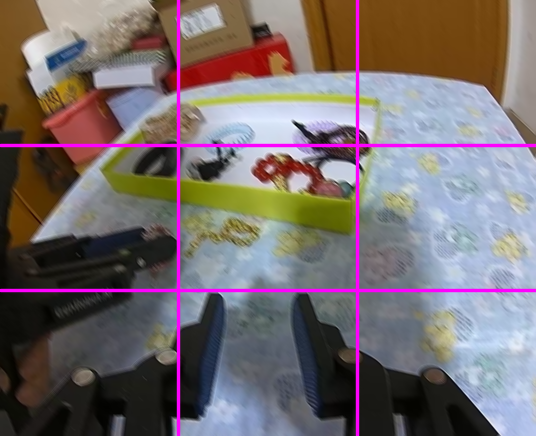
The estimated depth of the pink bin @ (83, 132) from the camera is 75.2 centimeters.
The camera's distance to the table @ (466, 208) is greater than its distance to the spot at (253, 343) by 2.8 centimeters.
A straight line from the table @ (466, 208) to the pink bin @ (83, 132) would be 98.5 centimeters long.
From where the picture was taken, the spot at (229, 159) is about 28.3 centimeters away.
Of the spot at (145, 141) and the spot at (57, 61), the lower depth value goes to the spot at (145, 141).
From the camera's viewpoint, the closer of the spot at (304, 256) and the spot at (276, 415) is the spot at (276, 415).
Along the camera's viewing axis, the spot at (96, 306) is 11.9 centimeters out.
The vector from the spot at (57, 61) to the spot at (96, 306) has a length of 96.9 centimeters.
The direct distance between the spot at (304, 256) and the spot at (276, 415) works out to 10.2 centimeters.
